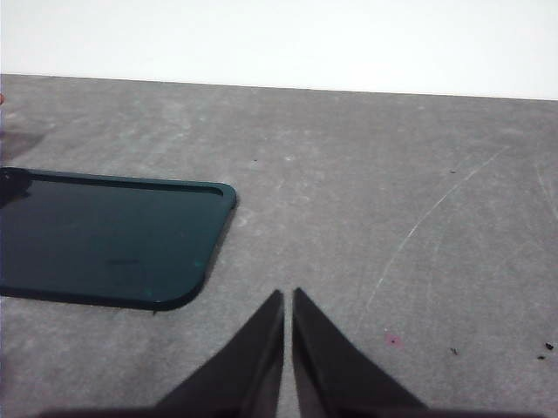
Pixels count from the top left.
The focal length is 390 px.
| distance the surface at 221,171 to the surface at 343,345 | 366 millimetres. |
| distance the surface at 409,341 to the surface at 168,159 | 329 millimetres. |
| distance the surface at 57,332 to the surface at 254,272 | 135 millimetres. |
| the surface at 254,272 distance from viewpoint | 302 millimetres. |
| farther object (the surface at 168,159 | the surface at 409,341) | The surface at 168,159. |
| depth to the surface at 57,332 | 251 millimetres. |
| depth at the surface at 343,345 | 86 millimetres. |
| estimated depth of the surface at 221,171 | 435 millimetres. |
